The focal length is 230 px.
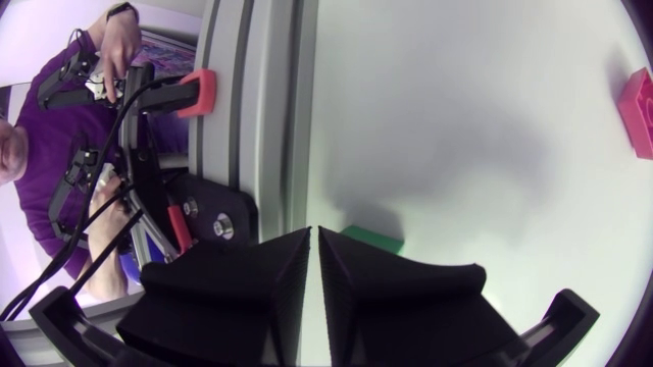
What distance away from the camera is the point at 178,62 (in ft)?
4.092

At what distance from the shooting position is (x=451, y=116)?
3.54 inches

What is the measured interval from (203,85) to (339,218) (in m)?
0.109

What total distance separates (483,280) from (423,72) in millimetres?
92

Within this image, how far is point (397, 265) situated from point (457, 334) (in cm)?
2.4

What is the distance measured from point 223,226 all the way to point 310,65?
3.99 inches

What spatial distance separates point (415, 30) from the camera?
0.092m

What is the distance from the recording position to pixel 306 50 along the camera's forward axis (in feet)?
0.395

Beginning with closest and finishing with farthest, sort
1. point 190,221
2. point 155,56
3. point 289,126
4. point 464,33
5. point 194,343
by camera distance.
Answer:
1. point 194,343
2. point 464,33
3. point 289,126
4. point 190,221
5. point 155,56

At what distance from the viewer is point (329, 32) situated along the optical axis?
0.120 metres

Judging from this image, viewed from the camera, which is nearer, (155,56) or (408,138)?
(408,138)

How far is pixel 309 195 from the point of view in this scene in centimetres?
13.9

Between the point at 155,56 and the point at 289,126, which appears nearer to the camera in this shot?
the point at 289,126

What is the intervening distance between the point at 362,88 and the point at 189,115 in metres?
0.103

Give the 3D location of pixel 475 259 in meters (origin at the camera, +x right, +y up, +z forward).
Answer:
(0.076, -0.042, 0.087)

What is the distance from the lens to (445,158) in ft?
0.308

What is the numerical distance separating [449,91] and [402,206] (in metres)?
0.060

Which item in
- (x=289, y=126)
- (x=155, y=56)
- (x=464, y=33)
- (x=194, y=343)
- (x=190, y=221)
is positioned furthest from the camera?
(x=155, y=56)

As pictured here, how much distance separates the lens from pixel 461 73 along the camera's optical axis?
8.4 centimetres

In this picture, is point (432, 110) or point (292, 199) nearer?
point (432, 110)

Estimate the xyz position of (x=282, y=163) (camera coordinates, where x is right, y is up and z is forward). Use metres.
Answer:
(-0.018, 0.004, 0.121)

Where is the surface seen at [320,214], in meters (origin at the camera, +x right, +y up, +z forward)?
(0.002, -0.025, 0.136)

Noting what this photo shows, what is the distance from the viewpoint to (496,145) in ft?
0.260
